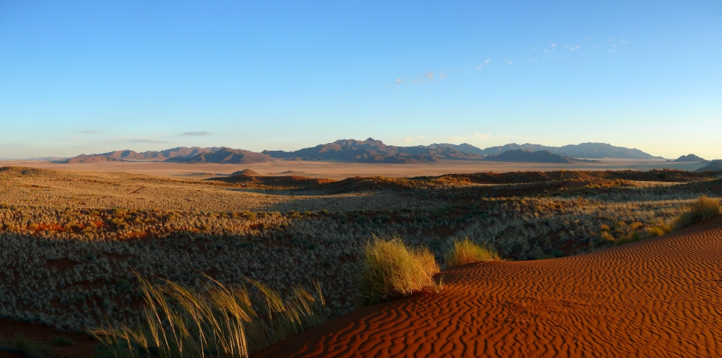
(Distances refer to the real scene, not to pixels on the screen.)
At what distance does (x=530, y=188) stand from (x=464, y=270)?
27.9 metres

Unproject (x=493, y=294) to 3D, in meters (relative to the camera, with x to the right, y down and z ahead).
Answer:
(2.33, 2.03, 6.85)

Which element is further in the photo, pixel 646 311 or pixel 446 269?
pixel 446 269

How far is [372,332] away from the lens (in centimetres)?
486

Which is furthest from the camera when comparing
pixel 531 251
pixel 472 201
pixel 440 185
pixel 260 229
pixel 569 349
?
pixel 440 185

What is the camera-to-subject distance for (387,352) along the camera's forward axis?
170 inches

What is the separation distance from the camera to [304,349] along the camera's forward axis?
448 cm

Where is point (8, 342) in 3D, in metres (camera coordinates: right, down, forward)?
(-5.64, 2.61, 6.22)

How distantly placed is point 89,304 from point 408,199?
28.5 metres

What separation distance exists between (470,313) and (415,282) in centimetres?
123

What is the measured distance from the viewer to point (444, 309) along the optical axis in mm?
5801

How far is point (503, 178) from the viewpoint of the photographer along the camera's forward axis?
4894 cm

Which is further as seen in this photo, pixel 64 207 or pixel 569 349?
pixel 64 207

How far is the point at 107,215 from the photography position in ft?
59.7

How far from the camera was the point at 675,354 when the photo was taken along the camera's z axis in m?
4.42

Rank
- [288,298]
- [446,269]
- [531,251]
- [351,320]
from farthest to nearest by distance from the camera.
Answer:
[531,251] > [446,269] > [288,298] > [351,320]

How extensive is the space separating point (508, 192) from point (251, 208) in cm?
2271

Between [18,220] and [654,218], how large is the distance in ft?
86.7

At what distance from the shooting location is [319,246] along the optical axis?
15.8 metres

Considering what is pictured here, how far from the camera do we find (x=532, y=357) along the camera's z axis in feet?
14.0

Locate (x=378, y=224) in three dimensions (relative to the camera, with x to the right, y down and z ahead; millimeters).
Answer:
(993, 2512, 21453)

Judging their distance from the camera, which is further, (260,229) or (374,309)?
(260,229)

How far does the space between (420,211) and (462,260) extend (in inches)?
571
